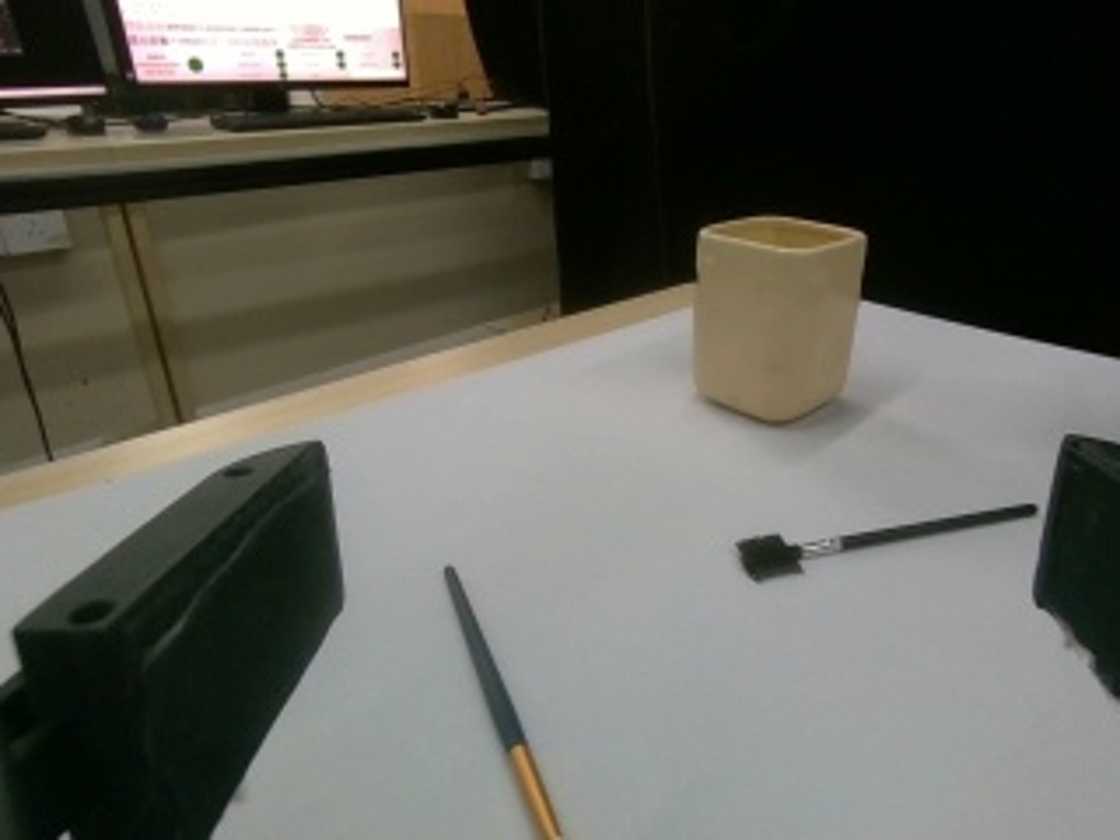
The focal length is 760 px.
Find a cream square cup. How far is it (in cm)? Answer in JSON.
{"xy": [778, 316], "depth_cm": 43.5}
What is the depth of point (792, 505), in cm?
39.0
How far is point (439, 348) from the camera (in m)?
1.833
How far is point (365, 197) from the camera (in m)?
1.587
